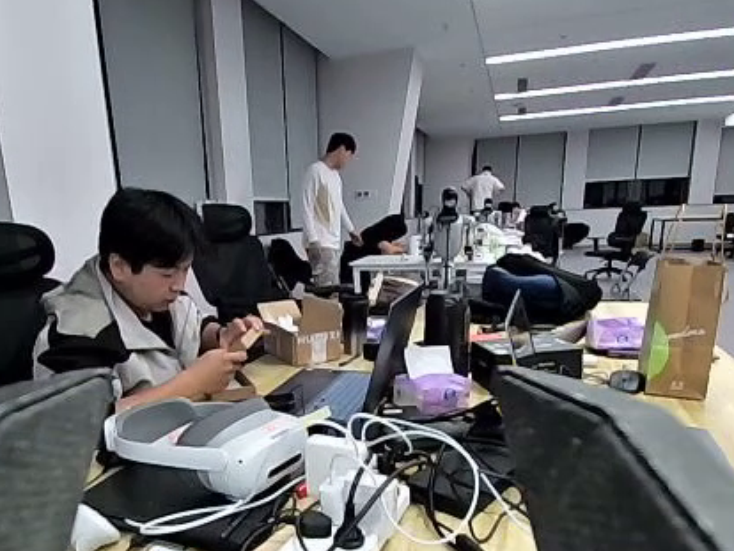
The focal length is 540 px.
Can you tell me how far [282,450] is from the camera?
662 millimetres

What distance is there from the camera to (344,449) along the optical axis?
62.2 centimetres

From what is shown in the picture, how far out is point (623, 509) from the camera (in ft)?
0.216

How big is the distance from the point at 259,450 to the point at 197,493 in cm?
11.4

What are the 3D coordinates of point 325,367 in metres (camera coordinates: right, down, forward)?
(-0.105, 0.234, 1.343)

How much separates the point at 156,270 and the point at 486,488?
0.720 meters

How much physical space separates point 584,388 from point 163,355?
1140mm

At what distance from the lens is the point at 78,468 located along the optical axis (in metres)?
0.078

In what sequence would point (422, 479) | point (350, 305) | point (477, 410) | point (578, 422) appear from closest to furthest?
1. point (578, 422)
2. point (422, 479)
3. point (477, 410)
4. point (350, 305)

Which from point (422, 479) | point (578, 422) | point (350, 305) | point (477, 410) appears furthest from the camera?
point (350, 305)

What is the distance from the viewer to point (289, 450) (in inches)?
26.49

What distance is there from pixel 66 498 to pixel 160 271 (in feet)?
3.370

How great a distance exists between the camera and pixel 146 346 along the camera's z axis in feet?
3.469

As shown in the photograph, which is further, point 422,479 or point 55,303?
point 55,303

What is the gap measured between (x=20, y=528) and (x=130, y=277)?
41.55 inches

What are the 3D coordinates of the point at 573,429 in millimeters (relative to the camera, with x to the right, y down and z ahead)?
(28, 22, 76)

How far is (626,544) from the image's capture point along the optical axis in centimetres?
6.5

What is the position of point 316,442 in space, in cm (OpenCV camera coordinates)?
(-6.2, 20.8, 64.8)

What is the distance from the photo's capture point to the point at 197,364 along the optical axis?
41.19 inches

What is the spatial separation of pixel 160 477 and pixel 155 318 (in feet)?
1.797

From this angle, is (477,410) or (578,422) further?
(477,410)

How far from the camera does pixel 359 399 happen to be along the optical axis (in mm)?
1065
